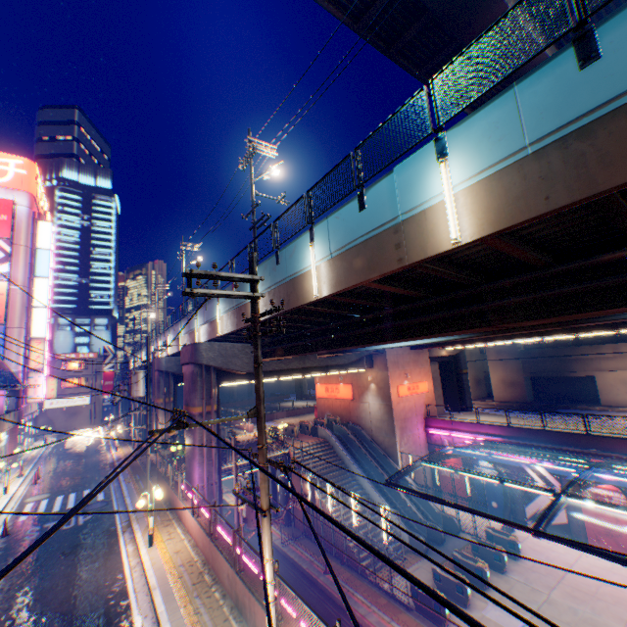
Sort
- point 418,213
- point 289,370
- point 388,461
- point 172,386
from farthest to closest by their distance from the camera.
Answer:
point 172,386 → point 388,461 → point 289,370 → point 418,213

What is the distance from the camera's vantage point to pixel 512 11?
221 inches

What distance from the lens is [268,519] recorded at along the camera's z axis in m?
6.79

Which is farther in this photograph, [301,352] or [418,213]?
[301,352]

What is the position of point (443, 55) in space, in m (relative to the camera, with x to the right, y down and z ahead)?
(7.63, -15.17, 18.42)

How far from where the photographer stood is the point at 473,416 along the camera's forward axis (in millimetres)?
34062

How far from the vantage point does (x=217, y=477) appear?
20.3m

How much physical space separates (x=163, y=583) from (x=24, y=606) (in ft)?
15.3

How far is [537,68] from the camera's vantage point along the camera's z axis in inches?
211

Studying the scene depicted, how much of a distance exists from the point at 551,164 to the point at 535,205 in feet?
2.17

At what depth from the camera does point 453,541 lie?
22344 millimetres

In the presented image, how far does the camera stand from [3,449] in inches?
1085

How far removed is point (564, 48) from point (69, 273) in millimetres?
99682

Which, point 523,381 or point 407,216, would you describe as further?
point 523,381

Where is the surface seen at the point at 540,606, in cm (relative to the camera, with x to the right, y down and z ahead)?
(1164, 1506, 1609)

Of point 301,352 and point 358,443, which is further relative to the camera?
point 358,443

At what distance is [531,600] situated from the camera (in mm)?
16578

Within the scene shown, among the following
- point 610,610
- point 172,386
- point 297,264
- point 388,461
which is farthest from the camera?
point 172,386

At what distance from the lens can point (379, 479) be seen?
2670 centimetres

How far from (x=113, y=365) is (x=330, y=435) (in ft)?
163

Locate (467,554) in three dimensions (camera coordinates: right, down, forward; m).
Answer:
(9.14, 14.31, 18.58)

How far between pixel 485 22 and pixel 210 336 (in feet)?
73.7

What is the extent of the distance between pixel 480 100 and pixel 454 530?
31423mm
